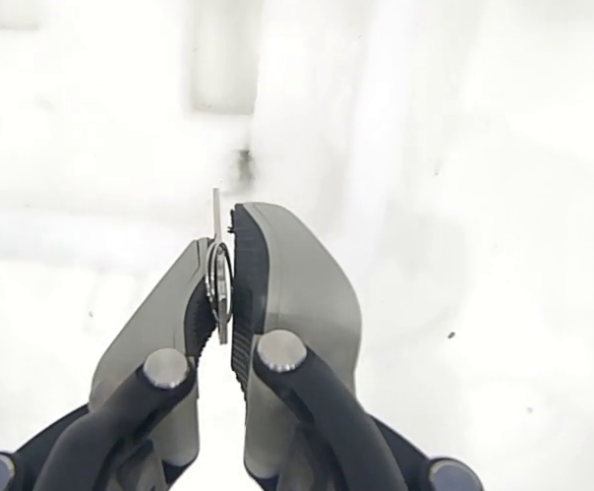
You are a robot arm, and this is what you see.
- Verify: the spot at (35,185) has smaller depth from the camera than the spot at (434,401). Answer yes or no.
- Yes
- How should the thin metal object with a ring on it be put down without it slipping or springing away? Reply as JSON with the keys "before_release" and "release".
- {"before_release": "Keep a steady hold on it and lower it until it touches the surface.", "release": "Open slowly, and check that the ring isn't caught before moving away."}
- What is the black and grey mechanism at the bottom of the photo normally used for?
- Grasping and holding objects
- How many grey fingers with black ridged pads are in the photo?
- Two
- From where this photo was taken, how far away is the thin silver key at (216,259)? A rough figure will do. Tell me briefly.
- The camera sees the thin silver key at (216,259) at a depth of 11 cm.
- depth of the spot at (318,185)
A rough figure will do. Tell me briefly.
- The spot at (318,185) lies at roughly 19 cm from the camera.
